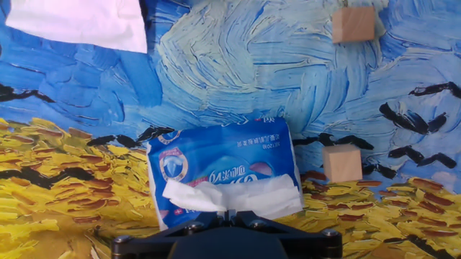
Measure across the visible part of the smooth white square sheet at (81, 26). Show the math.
Physical size ≈ 13.8 cm
Endpoints: (8, 26), (144, 26)
Size in the image = 144 - 8 = 136 px
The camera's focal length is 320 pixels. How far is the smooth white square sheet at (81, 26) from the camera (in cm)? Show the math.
Distance = focal length · physical size / size in the image = 320 · 13.8 / 136 = 32.5 cm
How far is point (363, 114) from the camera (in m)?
0.338
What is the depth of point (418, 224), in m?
0.357
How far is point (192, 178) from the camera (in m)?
0.298
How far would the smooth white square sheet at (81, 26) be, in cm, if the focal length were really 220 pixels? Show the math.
Distance = focal length · physical size / size in the image = 220 · 13.8 / 136 = 22.3 cm
